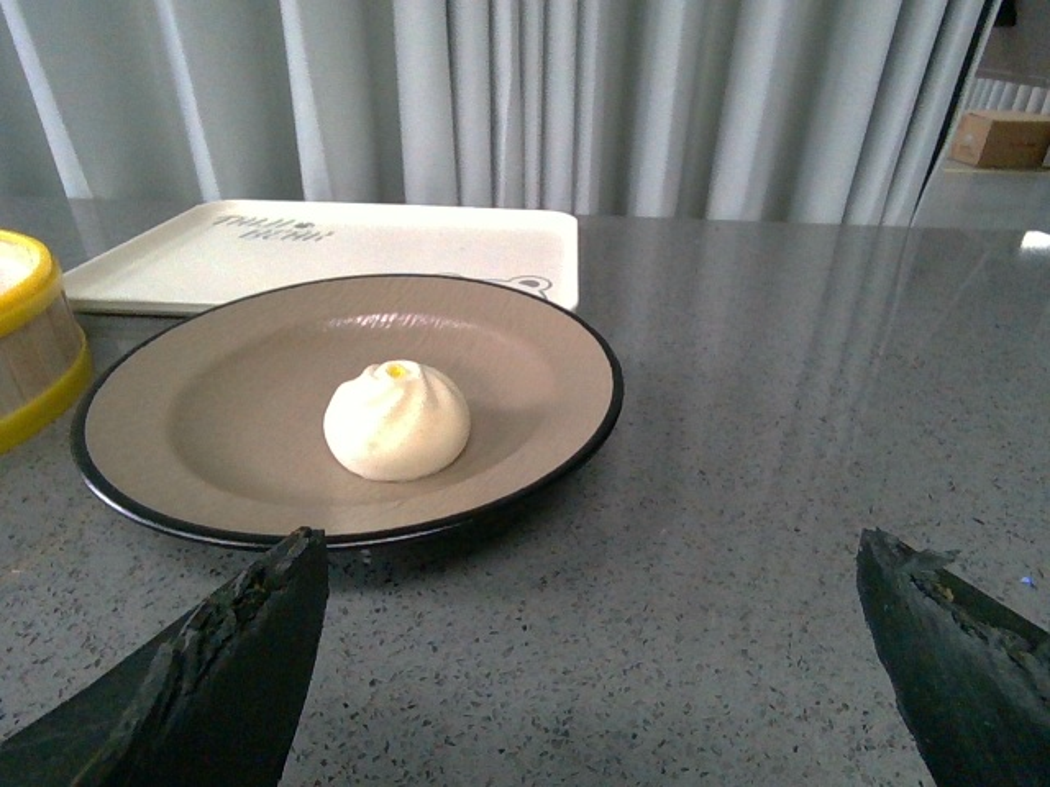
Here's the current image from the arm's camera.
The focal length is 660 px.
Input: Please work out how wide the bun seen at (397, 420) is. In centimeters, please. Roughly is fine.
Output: 6 centimeters
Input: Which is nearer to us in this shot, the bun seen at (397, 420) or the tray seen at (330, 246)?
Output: the bun
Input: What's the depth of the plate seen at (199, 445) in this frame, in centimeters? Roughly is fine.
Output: 27 centimeters
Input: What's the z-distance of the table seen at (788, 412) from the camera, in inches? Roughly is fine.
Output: 14 inches
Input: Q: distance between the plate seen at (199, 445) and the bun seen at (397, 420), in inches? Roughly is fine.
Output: 4 inches
